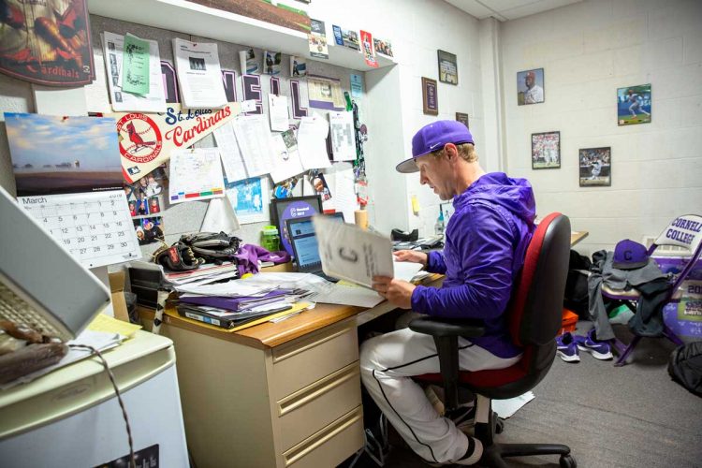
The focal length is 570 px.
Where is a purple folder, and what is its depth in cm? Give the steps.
Position in the image: (236, 300)
Opposite edges: (181, 301), (289, 292)
Apparent size = sqrt((289 - 181)^2 + (301 - 292)^2) = 108 px
Physical size ≈ 28.5 cm
Depth = focal length * physical size / apparent size = 570 * 28.5 / 108 = 150.4 cm
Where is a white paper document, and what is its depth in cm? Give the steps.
Position in the image: (352, 252)
Opposite edges: (314, 231), (393, 273)
Apparent size = sqrt((393 - 314)^2 + (273 - 231)^2) = 89 px
Physical size ≈ 23.0 cm
Depth = focal length * physical size / apparent size = 570 * 23.0 / 89 = 147.3 cm
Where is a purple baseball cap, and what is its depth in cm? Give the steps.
Position in the image: (434, 141)
Opposite edges: (395, 167), (462, 124)
Apparent size = sqrt((462 - 395)^2 + (167 - 124)^2) = 80 px
Physical size ≈ 22.8 cm
Depth = focal length * physical size / apparent size = 570 * 22.8 / 80 = 162.4 cm
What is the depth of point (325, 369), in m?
1.51
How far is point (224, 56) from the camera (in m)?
1.98
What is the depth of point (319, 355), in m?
1.49
